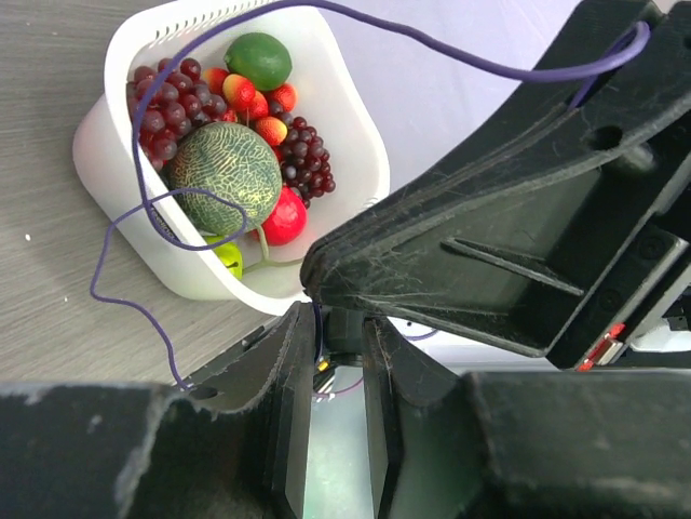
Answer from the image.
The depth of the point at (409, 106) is 72.6 centimeters.
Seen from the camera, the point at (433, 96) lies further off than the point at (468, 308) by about 57.1 centimeters.
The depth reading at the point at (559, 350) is 13.0 centimeters.
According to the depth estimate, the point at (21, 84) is 38.2 centimeters from the camera.
